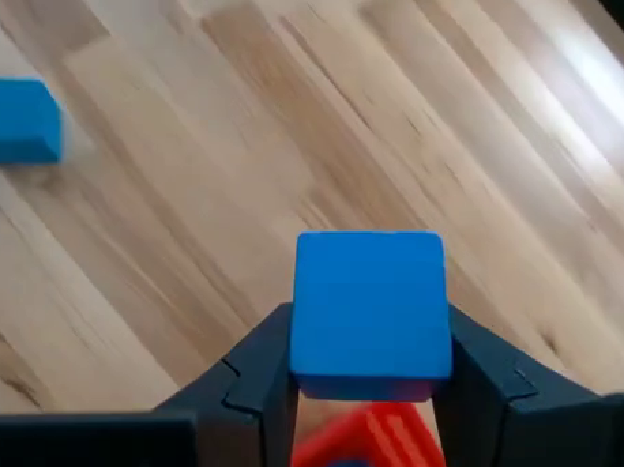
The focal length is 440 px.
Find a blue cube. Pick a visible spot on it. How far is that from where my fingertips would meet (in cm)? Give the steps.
Where the fingertips would meet: at (358, 322), depth ≈ 10.9 cm
Blue cube: at (368, 294), depth ≈ 8.4 cm
Ahead = object depth − fingertip depth = 8.4 − 10.9 = -2.5 cm
Right of the fingertips ≈ -0.1 cm
Down from the fingertips ≈ -0.9 cm
Total distance = √(ahead² + right² + down²) = √((-2.5)² + (-0.1)² + (-0.9)²) = 2.7 cm
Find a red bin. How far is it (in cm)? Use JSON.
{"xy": [364, 439], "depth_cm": 21.8}
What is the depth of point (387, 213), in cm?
26.5
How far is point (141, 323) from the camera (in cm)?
22.0
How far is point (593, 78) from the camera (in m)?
0.328
